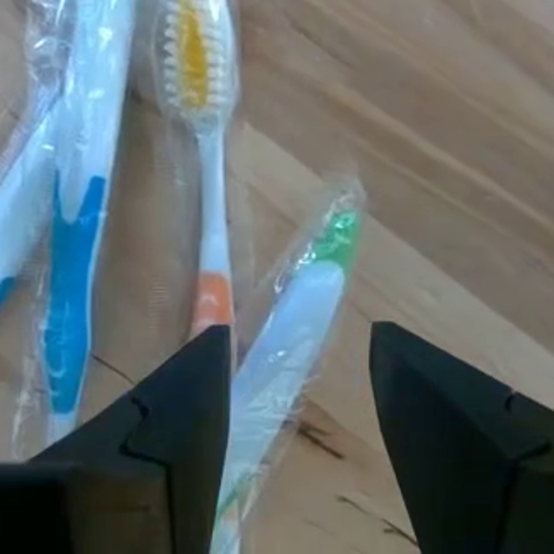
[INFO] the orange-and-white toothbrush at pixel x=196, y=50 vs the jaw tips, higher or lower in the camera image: higher
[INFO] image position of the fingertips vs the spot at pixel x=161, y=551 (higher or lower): higher
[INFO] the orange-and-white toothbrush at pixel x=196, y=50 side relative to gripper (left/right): left
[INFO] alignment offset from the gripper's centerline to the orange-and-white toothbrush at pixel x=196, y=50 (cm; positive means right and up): (-2.4, 5.4)
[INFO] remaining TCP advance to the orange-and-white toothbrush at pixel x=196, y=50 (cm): 3.4
